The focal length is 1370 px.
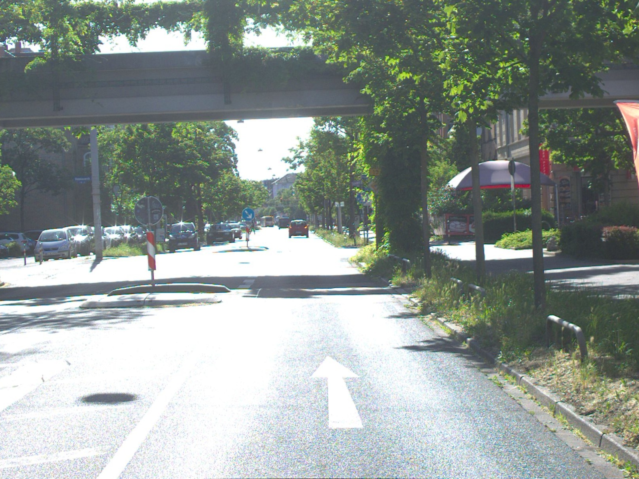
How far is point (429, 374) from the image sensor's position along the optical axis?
13315mm

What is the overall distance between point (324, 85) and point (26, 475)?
31519 millimetres

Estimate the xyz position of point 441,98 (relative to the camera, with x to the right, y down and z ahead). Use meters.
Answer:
(2.38, -2.74, 26.78)

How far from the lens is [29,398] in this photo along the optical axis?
459 inches

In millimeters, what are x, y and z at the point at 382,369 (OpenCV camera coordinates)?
(632, 1285, 13653)

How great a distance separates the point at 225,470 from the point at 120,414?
8.59 feet

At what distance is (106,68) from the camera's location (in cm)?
3850

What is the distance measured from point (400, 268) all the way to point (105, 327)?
14832 millimetres

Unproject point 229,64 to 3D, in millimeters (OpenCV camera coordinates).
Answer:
(-2525, -4858, 38213)

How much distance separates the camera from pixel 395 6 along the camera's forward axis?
826 inches

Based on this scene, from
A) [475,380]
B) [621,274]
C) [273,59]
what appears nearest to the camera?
[475,380]

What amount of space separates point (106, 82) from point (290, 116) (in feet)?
21.2

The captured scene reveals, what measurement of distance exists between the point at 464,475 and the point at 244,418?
2.64 meters

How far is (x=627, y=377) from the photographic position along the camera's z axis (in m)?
10.7

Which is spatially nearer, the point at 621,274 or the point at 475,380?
the point at 475,380

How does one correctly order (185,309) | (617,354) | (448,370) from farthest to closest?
(185,309), (448,370), (617,354)

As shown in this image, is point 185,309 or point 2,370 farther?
point 185,309

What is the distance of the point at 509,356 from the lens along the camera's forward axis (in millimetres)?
13950

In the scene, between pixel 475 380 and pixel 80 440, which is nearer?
pixel 80 440

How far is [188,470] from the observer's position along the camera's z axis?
8376mm

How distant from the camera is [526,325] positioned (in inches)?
579

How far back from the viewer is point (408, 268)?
3140 cm

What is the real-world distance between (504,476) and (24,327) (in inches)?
517
